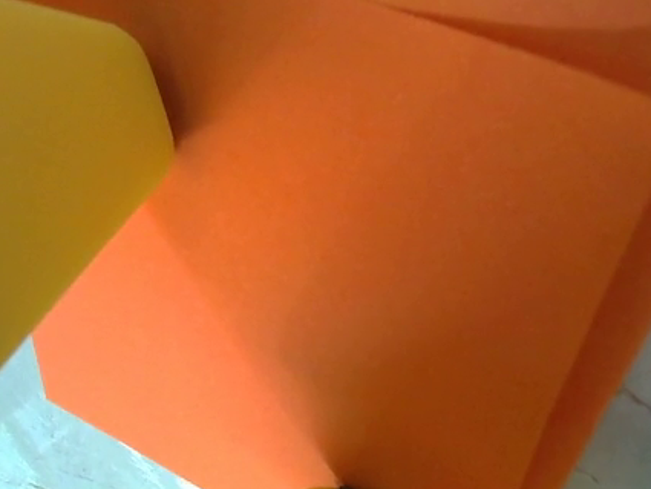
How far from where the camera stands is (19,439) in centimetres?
14.9

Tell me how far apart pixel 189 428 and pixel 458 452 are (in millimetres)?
51

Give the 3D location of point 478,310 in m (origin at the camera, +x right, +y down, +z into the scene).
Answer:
(0.016, 0.007, 0.062)

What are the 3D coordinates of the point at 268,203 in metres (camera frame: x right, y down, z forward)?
(-0.007, -0.005, 0.071)

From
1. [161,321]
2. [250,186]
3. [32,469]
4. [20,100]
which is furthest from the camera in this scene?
[32,469]

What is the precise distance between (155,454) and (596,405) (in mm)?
85

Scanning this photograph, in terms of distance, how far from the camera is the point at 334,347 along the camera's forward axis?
76mm

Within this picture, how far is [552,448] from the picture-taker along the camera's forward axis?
0.065 m

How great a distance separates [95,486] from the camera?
139 mm

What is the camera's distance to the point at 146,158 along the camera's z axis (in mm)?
67

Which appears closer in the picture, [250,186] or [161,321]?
[250,186]

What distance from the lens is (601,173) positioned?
5.0 centimetres

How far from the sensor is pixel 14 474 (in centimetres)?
16.4

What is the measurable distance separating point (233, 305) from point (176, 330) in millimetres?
15

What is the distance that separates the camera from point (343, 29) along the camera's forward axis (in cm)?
5.7

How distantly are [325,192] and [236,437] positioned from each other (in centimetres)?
5.0

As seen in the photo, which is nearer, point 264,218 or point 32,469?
point 264,218

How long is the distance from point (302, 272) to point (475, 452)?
3.1 centimetres

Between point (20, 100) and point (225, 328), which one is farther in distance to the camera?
point (225, 328)

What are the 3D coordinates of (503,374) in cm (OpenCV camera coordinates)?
(1.9, 1.4, 6.4)

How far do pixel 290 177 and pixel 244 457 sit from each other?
0.175 feet

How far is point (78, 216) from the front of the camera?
0.057m

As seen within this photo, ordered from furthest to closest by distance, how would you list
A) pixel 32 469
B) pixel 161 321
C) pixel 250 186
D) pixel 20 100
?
pixel 32 469, pixel 161 321, pixel 250 186, pixel 20 100
